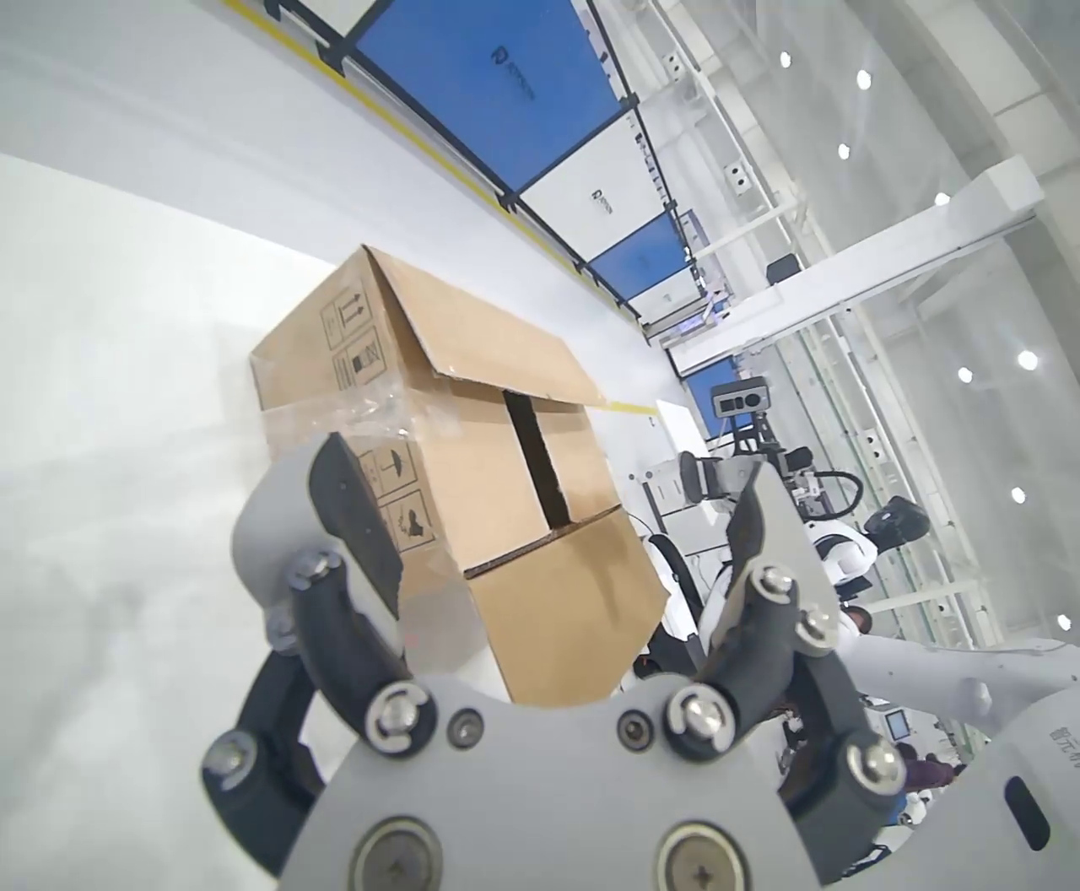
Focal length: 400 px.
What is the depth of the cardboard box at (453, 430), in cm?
30.1
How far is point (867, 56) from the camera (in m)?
4.636
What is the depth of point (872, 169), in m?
5.295
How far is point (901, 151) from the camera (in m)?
4.940
